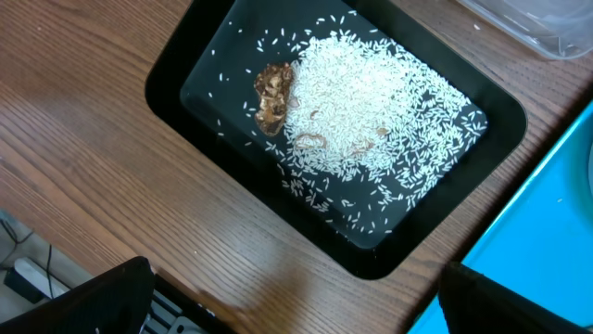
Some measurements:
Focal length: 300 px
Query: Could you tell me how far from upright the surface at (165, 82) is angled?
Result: 10°.
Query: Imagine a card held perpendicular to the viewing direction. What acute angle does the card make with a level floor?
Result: 15°.
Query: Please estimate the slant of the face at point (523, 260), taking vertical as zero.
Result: 90°.
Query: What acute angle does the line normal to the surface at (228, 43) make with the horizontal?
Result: 89°.
